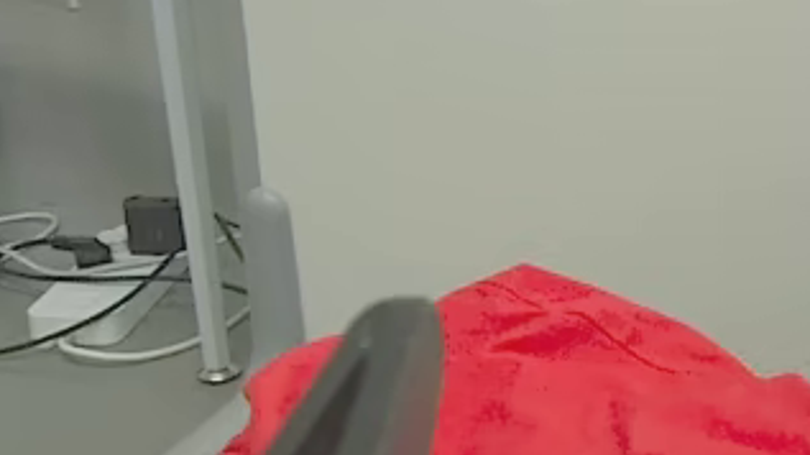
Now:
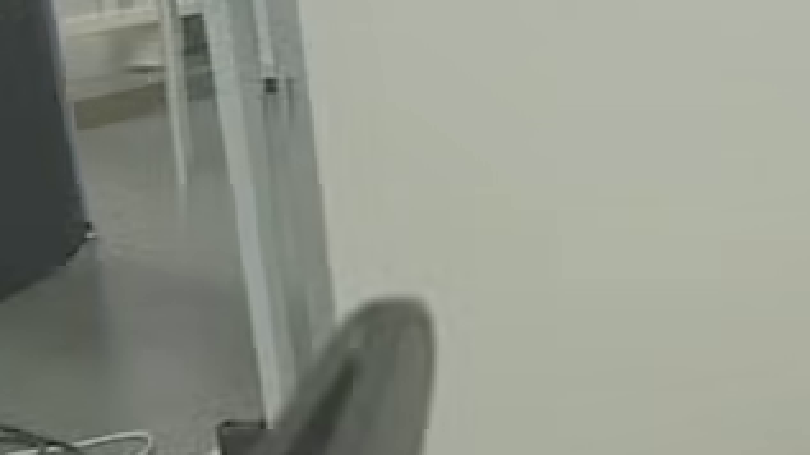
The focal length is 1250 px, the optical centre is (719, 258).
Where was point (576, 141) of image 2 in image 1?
out of view
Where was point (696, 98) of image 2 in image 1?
out of view
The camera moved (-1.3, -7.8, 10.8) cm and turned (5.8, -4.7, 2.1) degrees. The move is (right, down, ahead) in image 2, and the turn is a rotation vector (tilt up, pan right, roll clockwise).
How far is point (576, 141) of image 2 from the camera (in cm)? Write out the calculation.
In image 1: out of view, so can't triangulate
Depth by eye ~ 75.2 cm
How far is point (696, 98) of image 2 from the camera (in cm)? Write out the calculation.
In image 1: out of view, so can't triangulate
Depth by eye ~ 71.0 cm
